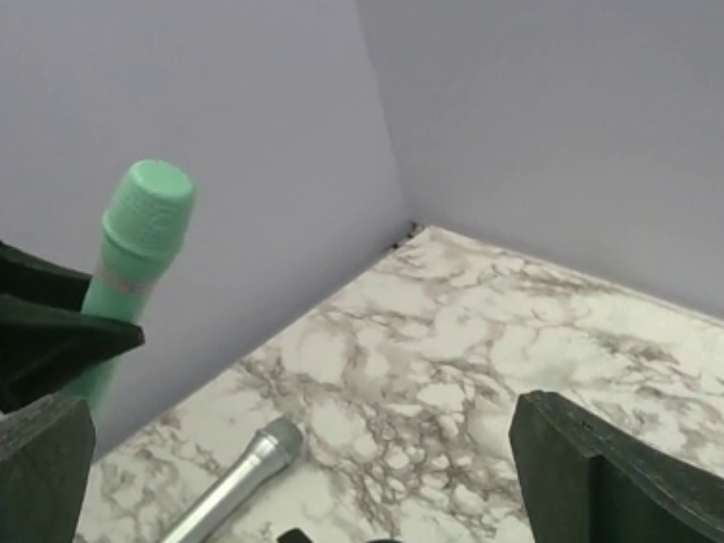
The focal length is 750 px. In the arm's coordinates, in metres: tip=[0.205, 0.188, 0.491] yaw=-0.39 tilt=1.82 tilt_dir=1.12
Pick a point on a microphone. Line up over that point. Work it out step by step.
Microphone: at (146, 220)
Going straight down, the gripper lands: below the image
Gap right in the image ≈ -0.106 m
Gap up in the image ≈ 0.234 m
Image right, in the arm's axes = (cos(yaw), sin(yaw)) = (cos(-0.39), sin(-0.39)) = (0.925, -0.380)
Image up, in the arm's axes = (-sin(yaw), cos(yaw)) = (0.380, 0.925)
Move = gap right × image right + gap up × image up = -0.106 × (0.925, -0.380) + 0.234 × (0.380, 0.925) = (-0.009, 0.257) m
New position = tip + move = (0.205, 0.188) + (-0.009, 0.257) = (0.196, 0.445) m
Distance to move = √((-0.009)² + 0.257²) = 0.257 m
Already lined up (within 0.02 m)? 0.257 ≥ 0.02, so no
